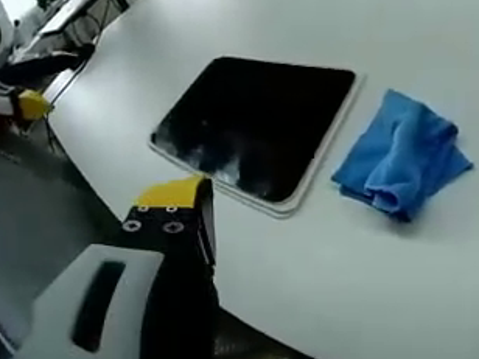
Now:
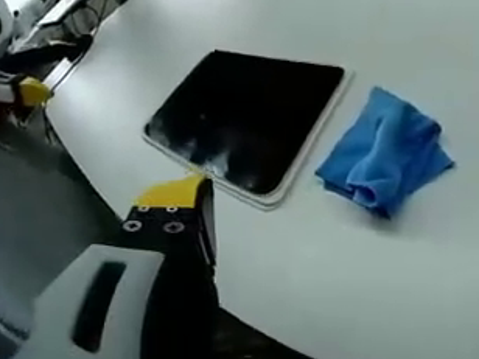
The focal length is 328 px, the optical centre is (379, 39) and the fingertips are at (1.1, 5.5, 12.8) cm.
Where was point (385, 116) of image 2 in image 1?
[402, 119]
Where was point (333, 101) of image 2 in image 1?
[346, 105]
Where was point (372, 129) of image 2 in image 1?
[388, 132]
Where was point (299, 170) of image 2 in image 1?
[314, 175]
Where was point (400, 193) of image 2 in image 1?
[420, 196]
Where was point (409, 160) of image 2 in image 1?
[428, 163]
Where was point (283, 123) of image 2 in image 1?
[295, 128]
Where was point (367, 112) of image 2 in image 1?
[382, 115]
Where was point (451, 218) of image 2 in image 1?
[471, 219]
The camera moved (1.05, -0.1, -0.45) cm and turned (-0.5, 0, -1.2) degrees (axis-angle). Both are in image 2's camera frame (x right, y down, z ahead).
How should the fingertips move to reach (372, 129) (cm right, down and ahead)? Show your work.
In image 1: (388, 132)
Lens distortion: small
With the camera's turn undone = (388, 132) rotated by (0.5, 0, 1.2) degrees = (386, 129)
Disparity in x = 386 - 372 = 14 px
Pixels from centre = 386 - 379 = 7 px
Depth = (focal length * move right - pixels from centre * move ahead) / disparity = (328 * 1.05 - 7 * (-0.45)) / 14 = (344.4 - (-3.15)) / 14 = 347.55 / 14 = 24.8 cm
Right of the camera: about -0.5 cm
Down from the camera: about 7.0 cm
Offset = (right, down, depth) - fingertips = (-0.5, 7.0, 24.8) - (1.1, 5.5, 12.8) = (-1.6, 1.5, 12.0) cm
Is that point where the fingertips would close? no
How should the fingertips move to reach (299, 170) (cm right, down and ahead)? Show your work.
In image 1: (314, 175)
Lens distortion: too large to triangulate
Estimated depth: about 25.0 cm
Right of the camera: about -6.6 cm
Down from the camera: about 10.8 cm
Offset = (right, down, depth) - fingertips = (-6.6, 10.8, 25.0) - (1.1, 5.5, 12.8) = (-7.7, 5.3, 12.2) cm
Is that point where the fingertips would close? no
